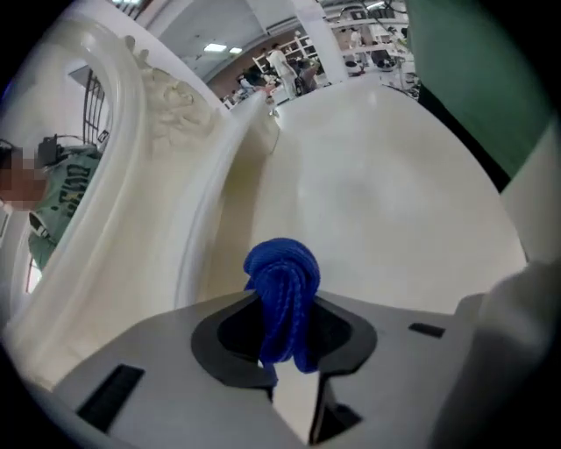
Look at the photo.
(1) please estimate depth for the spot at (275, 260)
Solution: 9.4 cm
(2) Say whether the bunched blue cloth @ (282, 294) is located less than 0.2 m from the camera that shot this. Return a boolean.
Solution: true
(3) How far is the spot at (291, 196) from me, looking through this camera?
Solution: 17.7 cm
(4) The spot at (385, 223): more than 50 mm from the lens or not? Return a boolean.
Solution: true
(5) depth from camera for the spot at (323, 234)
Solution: 13.6 cm
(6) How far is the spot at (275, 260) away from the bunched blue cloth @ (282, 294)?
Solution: 2.4 cm
